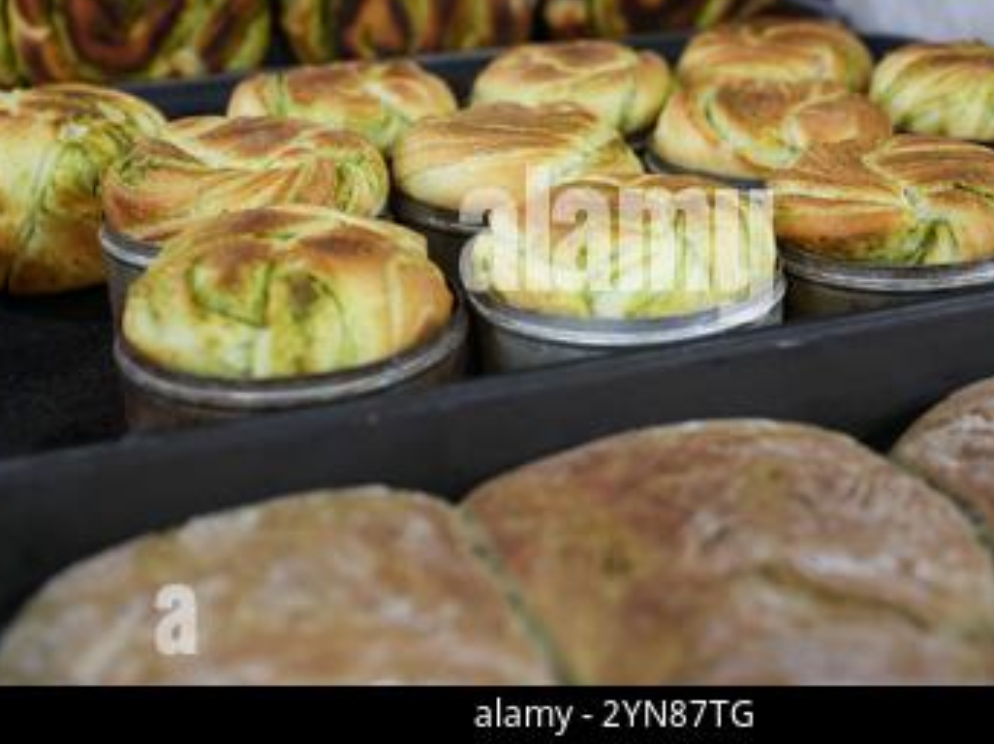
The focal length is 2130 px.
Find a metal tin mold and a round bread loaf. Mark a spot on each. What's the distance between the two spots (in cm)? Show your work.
Metal tin mold: pixel (277, 396), depth ≈ 75.0 cm
Round bread loaf: pixel (280, 605), depth ≈ 63.7 cm
Offset in the image plane ≈ 5.9 cm
Depth offset = 75.0 - 63.7 = 11.3 cm
Distance = sqrt(offset in the image plane^2 + depth offset^2) = sqrt(5.9^2 + 11.3^2) = 12.7 cm
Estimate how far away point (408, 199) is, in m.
0.96
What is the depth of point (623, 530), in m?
0.68
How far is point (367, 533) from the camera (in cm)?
67.1
